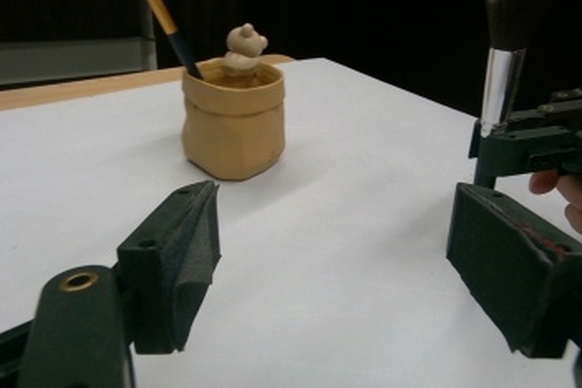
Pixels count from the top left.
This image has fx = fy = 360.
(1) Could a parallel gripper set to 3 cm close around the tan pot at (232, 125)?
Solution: Nope.
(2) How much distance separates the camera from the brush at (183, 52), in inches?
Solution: Roughly 9.4 in.
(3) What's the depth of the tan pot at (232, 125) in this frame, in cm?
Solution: Roughly 25.7 cm.
